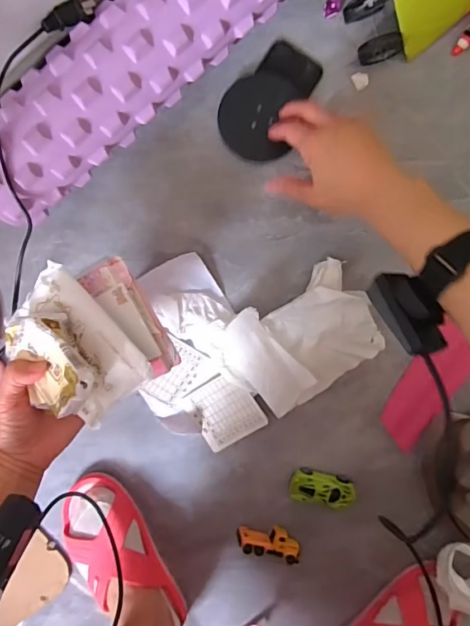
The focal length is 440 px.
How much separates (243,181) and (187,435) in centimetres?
31.4

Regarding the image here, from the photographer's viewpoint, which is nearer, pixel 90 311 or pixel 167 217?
pixel 90 311

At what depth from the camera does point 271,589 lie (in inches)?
24.27

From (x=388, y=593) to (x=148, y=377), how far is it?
1.488 feet

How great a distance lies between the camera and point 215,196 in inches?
19.28

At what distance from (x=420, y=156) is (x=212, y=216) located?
0.241 metres

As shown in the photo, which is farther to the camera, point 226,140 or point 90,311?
point 226,140

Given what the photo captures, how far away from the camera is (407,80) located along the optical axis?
47.7cm

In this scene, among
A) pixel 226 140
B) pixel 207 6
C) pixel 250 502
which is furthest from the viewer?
pixel 250 502

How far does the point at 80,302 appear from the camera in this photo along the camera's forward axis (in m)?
0.375

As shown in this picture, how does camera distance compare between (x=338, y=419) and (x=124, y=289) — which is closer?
(x=124, y=289)

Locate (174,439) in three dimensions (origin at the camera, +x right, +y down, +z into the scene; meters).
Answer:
(-0.079, 0.153, 0.559)

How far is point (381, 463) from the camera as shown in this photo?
574mm

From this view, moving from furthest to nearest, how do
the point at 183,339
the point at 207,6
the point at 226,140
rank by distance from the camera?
the point at 183,339
the point at 226,140
the point at 207,6

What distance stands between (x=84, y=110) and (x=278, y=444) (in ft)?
1.436

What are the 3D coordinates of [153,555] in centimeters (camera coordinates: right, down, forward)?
(-10.4, 29.5, 56.8)

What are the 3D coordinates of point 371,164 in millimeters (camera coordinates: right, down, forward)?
(110, -123, 362)

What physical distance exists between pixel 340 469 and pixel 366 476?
3.4cm

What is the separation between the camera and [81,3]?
0.366 meters

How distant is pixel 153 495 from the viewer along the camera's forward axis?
1.876ft

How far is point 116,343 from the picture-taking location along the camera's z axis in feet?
1.237

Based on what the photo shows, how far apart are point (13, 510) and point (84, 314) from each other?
0.158m

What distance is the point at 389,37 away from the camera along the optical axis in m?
0.441
